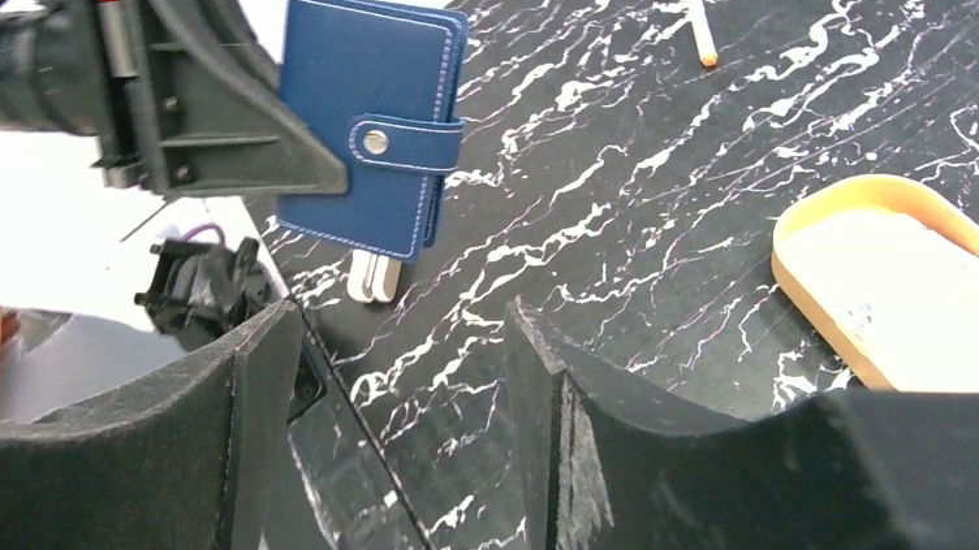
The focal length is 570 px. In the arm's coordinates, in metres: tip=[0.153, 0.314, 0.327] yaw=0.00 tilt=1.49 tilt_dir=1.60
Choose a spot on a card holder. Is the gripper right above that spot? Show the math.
Card holder: pixel (371, 68)
Going straight down, the gripper lands at: (600, 506)
Offset right in the image ≈ -0.015 m
Offset up in the image ≈ 0.114 m
Image right, in the arm's axes = (cos(yaw), sin(yaw)) = (cos(0.00), sin(0.00)) = (1.000, 0.000)
Image up, in the arm's axes = (-sin(yaw), cos(yaw)) = (0.000, 1.000)
Move = offset right × image right + offset up × image up = -0.015 × (1.000, 0.000) + 0.114 × (0.000, 1.000) = (-0.015, 0.114) m
Goal = tip + move = (0.153, 0.314) + (-0.015, 0.114) = (0.138, 0.428) m
Distance to move = √((-0.015)² + 0.114²) = 0.115 m
Lined up (within 0.02 m)? 0.115 ≥ 0.02, so no
